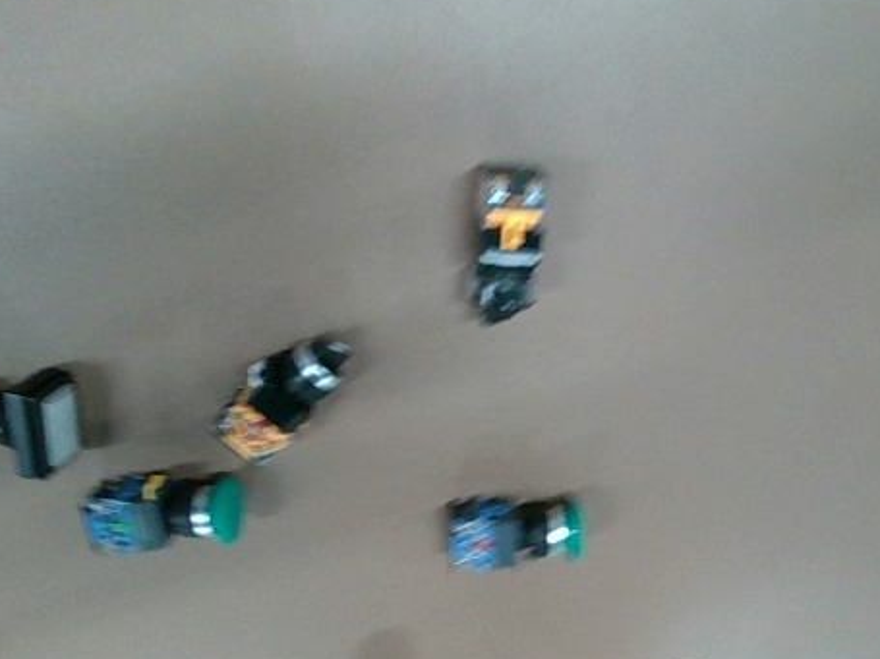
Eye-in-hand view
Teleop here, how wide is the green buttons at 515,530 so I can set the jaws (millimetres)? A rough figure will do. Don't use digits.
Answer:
thirty-nine millimetres
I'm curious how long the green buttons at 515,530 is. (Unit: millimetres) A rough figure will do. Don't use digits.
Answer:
eighty-one millimetres
